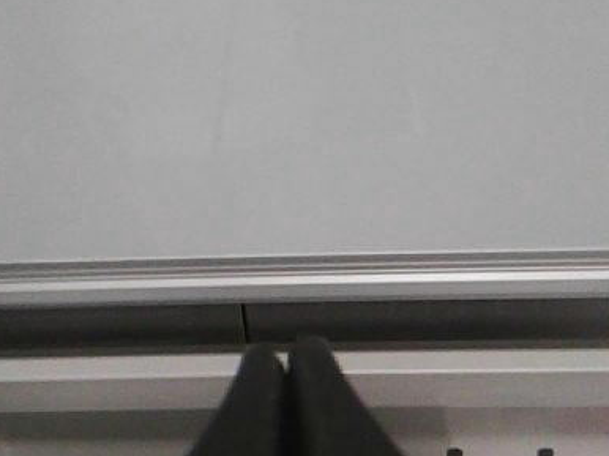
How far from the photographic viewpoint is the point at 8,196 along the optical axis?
29.7 cm

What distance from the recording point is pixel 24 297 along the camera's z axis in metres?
0.315

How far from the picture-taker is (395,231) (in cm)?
30.0

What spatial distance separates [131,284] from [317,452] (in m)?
0.238

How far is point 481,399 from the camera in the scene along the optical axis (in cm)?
34.0

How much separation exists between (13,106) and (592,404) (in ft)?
0.876

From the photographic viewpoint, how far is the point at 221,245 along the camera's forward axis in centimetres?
30.5

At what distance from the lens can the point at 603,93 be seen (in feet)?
0.885

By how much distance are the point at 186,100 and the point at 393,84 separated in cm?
7.4

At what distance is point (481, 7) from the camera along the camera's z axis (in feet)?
0.837

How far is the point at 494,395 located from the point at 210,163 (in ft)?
0.522

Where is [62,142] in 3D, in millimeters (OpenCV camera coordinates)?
(-90, -32, 284)

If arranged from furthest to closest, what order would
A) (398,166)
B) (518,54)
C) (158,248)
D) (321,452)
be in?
(158,248), (398,166), (518,54), (321,452)

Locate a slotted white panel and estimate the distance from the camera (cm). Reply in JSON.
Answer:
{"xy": [600, 434], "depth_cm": 36.2}

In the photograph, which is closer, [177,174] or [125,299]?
[177,174]

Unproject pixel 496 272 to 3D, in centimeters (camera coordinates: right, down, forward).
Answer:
(7.6, 1.7, 30.8)

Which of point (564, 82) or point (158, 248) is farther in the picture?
point (158, 248)

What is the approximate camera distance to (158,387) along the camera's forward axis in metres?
0.338
